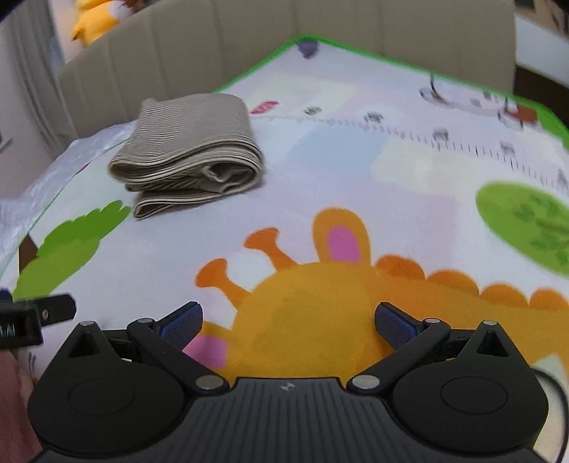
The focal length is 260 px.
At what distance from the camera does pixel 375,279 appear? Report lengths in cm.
17.3 centimeters

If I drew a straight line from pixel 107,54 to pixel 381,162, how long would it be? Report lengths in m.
0.863 meters

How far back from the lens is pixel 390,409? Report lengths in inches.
1.9 inches

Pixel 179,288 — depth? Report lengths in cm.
19.5 centimeters

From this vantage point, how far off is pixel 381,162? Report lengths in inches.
10.4 inches

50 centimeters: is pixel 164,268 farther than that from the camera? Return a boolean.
false

